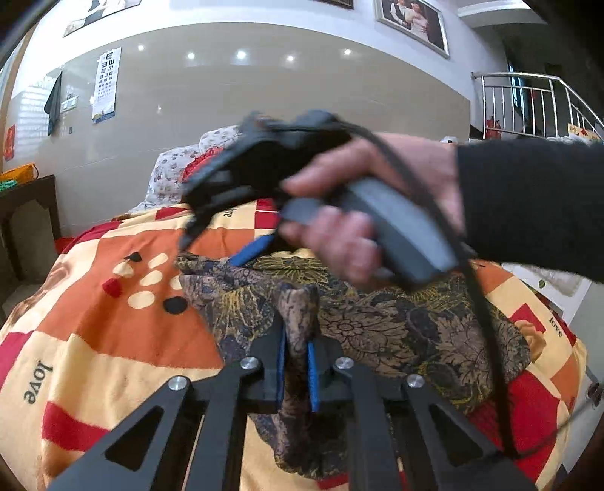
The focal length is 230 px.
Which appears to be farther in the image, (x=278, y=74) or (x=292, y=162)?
(x=278, y=74)

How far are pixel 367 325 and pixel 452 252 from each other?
15.7 centimetres

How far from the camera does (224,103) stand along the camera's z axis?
1.08 m

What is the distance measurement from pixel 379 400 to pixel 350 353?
14.4 cm

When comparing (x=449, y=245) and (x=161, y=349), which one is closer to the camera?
(x=449, y=245)

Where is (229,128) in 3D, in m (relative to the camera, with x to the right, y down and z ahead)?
(-0.296, -0.611, 0.945)

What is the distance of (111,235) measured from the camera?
1.186 ft

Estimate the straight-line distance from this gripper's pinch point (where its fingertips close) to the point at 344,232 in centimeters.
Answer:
5.8

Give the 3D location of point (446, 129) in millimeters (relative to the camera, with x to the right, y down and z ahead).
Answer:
(1364, -1133, 1459)

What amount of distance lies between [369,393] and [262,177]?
0.16m

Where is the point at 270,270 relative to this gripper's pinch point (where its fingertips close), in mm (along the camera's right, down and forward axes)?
(-29, -18, 189)

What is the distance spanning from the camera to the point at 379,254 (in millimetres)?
122

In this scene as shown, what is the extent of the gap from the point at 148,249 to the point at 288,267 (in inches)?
9.25

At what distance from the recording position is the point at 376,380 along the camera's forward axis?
0.07 meters

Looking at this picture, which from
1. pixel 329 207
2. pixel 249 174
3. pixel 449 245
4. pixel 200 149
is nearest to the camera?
pixel 449 245

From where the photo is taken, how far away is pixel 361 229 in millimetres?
127

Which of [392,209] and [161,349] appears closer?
[392,209]

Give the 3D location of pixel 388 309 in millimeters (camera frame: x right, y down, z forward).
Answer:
(118, 63, 261)

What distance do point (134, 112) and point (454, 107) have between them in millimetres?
2530

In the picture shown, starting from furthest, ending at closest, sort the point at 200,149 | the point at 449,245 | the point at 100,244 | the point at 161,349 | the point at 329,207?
the point at 200,149 > the point at 100,244 > the point at 161,349 > the point at 329,207 > the point at 449,245

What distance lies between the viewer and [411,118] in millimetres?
1362

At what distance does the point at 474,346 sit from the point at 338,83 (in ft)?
5.14

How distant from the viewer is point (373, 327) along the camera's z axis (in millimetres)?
232

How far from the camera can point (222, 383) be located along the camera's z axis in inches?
2.71

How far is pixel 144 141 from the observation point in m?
1.05

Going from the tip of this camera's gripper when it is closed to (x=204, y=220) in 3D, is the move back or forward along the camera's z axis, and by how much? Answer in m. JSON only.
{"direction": "forward", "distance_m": 0.066}

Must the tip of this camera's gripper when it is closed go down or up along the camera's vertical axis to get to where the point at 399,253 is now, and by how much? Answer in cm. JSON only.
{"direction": "up", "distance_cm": 3.7}
